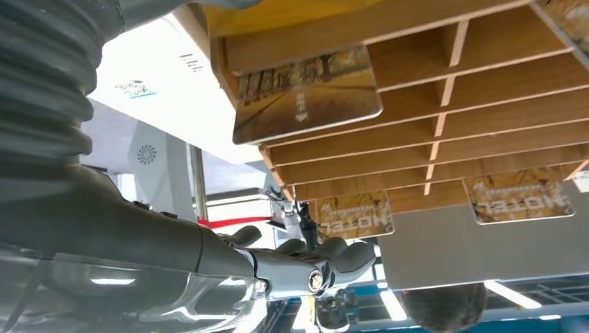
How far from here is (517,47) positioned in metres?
0.12

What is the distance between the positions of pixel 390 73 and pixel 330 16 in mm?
34

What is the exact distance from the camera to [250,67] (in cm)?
11.5

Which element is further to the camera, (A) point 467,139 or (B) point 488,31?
(A) point 467,139

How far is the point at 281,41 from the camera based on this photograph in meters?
0.12

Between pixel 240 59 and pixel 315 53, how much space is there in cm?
3.0

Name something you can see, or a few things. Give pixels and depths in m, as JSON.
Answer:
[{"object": "rack", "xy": [417, 97], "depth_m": 0.144}]

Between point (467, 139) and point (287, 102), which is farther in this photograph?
point (467, 139)

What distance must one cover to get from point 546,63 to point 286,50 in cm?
11.9

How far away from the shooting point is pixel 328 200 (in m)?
0.21

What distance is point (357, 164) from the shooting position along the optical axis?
18.3 centimetres

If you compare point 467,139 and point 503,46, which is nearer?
point 503,46

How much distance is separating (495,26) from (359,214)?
0.413ft

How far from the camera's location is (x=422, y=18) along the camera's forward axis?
0.10 meters

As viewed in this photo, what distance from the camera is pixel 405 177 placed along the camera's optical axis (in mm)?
197

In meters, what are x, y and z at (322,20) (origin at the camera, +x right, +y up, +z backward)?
(0.011, 0.058, -0.115)

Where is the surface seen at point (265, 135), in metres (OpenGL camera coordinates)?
(-0.009, 0.011, -0.093)

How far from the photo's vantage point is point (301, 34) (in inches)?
4.53
